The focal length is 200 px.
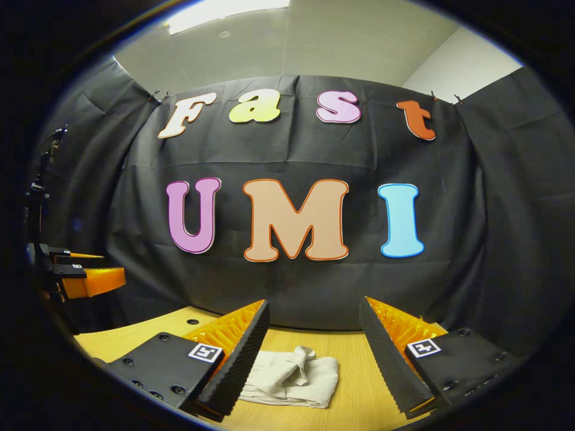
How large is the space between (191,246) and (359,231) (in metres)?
0.637

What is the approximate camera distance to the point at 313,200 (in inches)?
24.35

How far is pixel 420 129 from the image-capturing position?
0.627 metres

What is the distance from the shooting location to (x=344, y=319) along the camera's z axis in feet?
1.843

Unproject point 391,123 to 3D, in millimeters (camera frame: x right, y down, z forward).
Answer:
(416, -443, 630)

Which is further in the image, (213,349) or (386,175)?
(386,175)

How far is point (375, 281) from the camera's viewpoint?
558 millimetres

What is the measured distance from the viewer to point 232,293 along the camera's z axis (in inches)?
27.62

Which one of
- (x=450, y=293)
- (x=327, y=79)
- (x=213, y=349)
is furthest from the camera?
(x=327, y=79)

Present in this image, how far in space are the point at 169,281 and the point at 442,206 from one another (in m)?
1.259

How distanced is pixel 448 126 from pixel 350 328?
3.889 ft

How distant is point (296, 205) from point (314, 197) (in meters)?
0.064

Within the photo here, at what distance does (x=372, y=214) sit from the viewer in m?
0.607

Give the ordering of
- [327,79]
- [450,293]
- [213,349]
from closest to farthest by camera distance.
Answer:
[213,349] → [450,293] → [327,79]

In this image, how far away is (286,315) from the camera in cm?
61.8

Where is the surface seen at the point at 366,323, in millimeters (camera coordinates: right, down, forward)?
(55, 90, 111)

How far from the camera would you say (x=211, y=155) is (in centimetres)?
69.4

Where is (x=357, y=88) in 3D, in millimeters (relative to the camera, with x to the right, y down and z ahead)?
(299, -677, 668)

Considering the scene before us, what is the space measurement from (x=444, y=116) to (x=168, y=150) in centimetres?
140.5

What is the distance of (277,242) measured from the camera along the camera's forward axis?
632 millimetres

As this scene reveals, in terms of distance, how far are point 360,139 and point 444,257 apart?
2.036 ft

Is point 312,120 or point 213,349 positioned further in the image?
point 312,120
